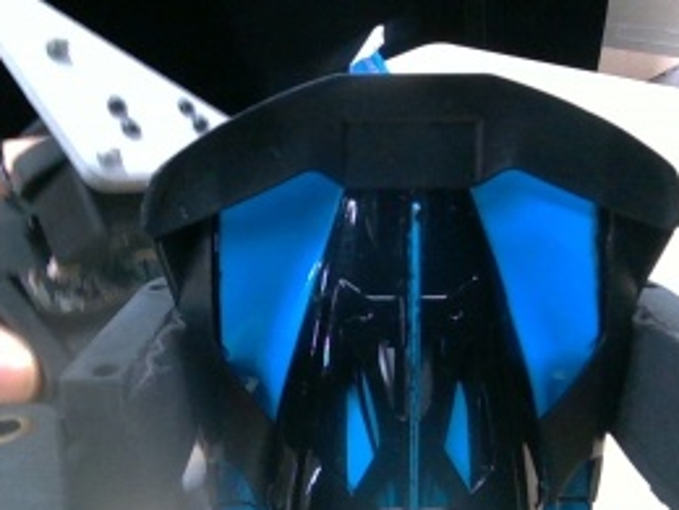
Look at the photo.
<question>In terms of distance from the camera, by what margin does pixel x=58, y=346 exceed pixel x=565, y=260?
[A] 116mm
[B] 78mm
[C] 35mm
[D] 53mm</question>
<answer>[B]</answer>
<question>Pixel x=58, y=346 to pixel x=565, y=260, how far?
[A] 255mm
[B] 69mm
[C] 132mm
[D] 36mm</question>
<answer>[C]</answer>
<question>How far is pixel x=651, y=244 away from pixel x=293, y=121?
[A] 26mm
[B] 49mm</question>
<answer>[B]</answer>
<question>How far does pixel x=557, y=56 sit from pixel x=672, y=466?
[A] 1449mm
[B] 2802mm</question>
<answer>[A]</answer>
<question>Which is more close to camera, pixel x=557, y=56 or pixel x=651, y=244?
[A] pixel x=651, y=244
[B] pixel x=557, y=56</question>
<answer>[A]</answer>
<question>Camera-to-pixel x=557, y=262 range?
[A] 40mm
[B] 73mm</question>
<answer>[B]</answer>
